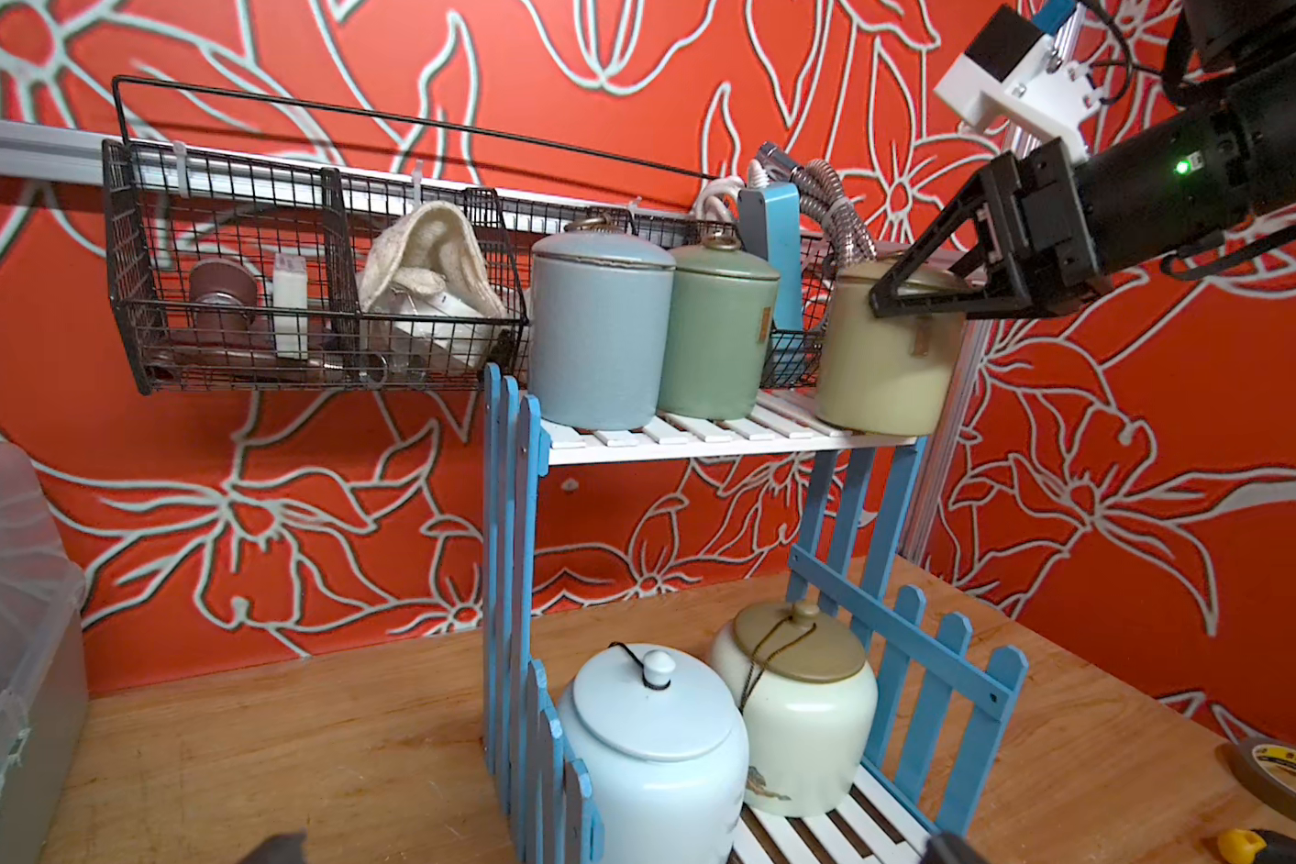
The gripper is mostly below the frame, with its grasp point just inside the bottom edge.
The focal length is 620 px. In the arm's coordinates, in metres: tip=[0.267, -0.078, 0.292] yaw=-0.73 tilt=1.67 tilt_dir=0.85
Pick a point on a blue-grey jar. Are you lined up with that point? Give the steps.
Blue-grey jar: pixel (600, 343)
Spot straight below the gripper: below the image
Error right in the image: about -0.006 m
Error up in the image: about 0.255 m
Image right, in the arm's axes = (cos(yaw), sin(yaw)) = (cos(-0.73), sin(-0.73)) = (0.745, -0.667)
Image up, in the arm's axes = (-sin(yaw), cos(yaw)) = (0.667, 0.745)
Move = error right * image right + error up * image up = -0.006 * (0.745, -0.667) + 0.255 * (0.667, 0.745) = (0.166, 0.194) m
New position = tip + move = (0.267, -0.078) + (0.166, 0.194) = (0.433, 0.116) m
Distance to move = sqrt(0.166^2 + 0.194^2) = 0.255 m
Lined up (within 0.02 m)? 0.255 >= 0.02, so no
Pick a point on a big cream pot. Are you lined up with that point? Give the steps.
Big cream pot: pixel (799, 724)
Spot straight below the gripper: below the image
Error right in the image: about 0.148 m
Error up in the image: about 0.274 m
Image right, in the arm's axes = (cos(yaw), sin(yaw)) = (cos(-0.73), sin(-0.73)) = (0.745, -0.667)
Image up, in the arm's axes = (-sin(yaw), cos(yaw)) = (0.667, 0.745)
Move = error right * image right + error up * image up = 0.148 * (0.745, -0.667) + 0.274 * (0.667, 0.745) = (0.293, 0.105) m
New position = tip + move = (0.267, -0.078) + (0.293, 0.105) = (0.560, 0.027) m
Distance to move = sqrt(0.293^2 + 0.105^2) = 0.311 m
Lined up (within 0.02 m)? 0.311 >= 0.02, so no
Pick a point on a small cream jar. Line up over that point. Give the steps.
Small cream jar: pixel (881, 371)
Spot straight below the gripper: below the image
Error right in the image: about 0.161 m
Error up in the image: about 0.303 m
Image right, in the arm's axes = (cos(yaw), sin(yaw)) = (cos(-0.73), sin(-0.73)) = (0.745, -0.667)
Image up, in the arm's axes = (-sin(yaw), cos(yaw)) = (0.667, 0.745)
Move = error right * image right + error up * image up = 0.161 * (0.745, -0.667) + 0.303 * (0.667, 0.745) = (0.322, 0.118) m
New position = tip + move = (0.267, -0.078) + (0.322, 0.118) = (0.589, 0.040) m
Distance to move = sqrt(0.322^2 + 0.118^2) = 0.343 m
Already lined up (within 0.02 m)? 0.343 >= 0.02, so no
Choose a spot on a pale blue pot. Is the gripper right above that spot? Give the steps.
Pale blue pot: pixel (657, 790)
Spot straight below the gripper: below the image
Error right in the image: about 0.041 m
Error up in the image: about 0.184 m
Image right, in the arm's axes = (cos(yaw), sin(yaw)) = (cos(-0.73), sin(-0.73)) = (0.745, -0.667)
Image up, in the arm's axes = (-sin(yaw), cos(yaw)) = (0.667, 0.745)
Move = error right * image right + error up * image up = 0.041 * (0.745, -0.667) + 0.184 * (0.667, 0.745) = (0.153, 0.110) m
New position = tip + move = (0.267, -0.078) + (0.153, 0.110) = (0.420, 0.032) m
Distance to move = sqrt(0.153^2 + 0.110^2) = 0.188 m
Lined up (within 0.02 m)? 0.188 >= 0.02, so no
